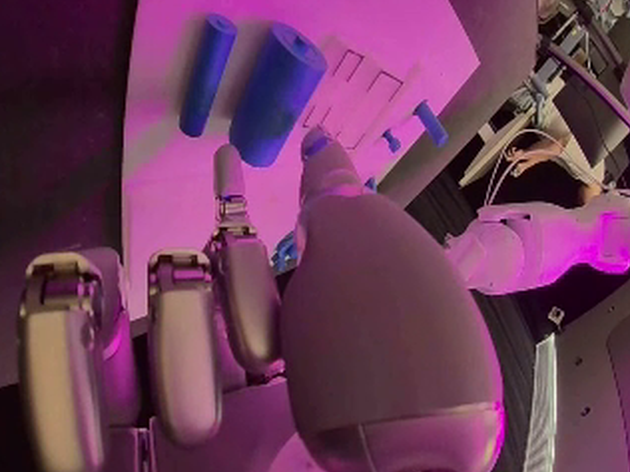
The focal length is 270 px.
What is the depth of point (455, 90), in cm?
30.9
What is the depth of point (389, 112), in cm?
25.1
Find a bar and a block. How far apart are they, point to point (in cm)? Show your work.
Bar: pixel (204, 74), depth ≈ 11.0 cm
Block: pixel (276, 94), depth ≈ 12.5 cm
Gap across the image ≈ 3.2 cm
Depth gap = 12.5 - 11.0 = 1.5 cm
Straight-line distance = √(gap across the image² + depth gap²) = √(3.2² + 1.5²) = 3.5 cm
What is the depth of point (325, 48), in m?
0.153
